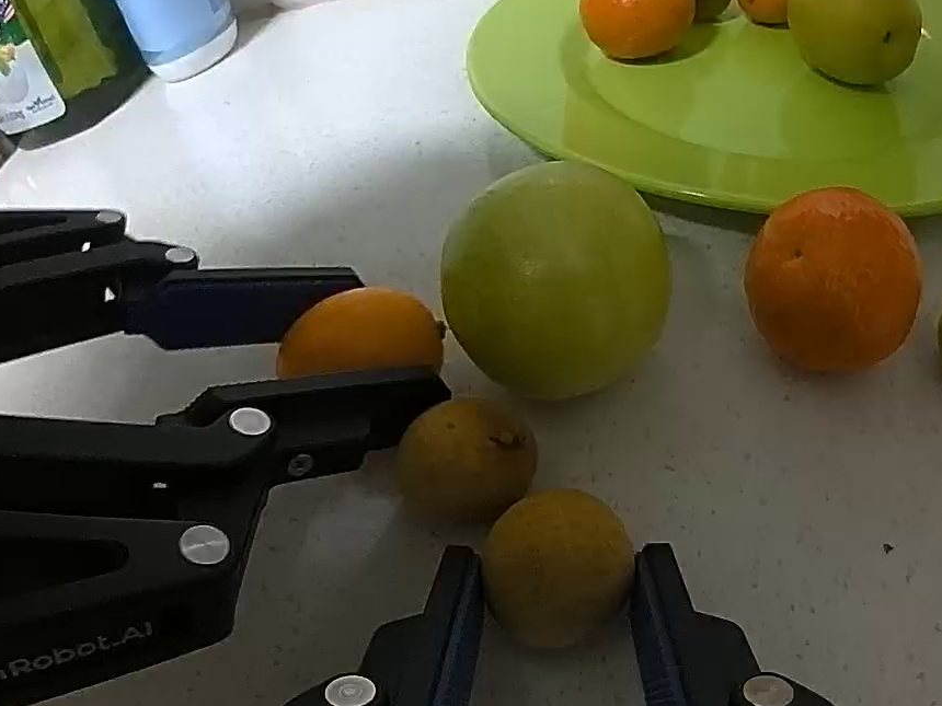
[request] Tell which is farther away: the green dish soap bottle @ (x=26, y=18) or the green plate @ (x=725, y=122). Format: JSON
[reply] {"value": "green dish soap bottle"}
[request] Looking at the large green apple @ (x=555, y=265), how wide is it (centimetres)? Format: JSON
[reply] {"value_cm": 4.7}
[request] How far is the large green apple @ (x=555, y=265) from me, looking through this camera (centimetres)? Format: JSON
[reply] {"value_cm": 12.7}
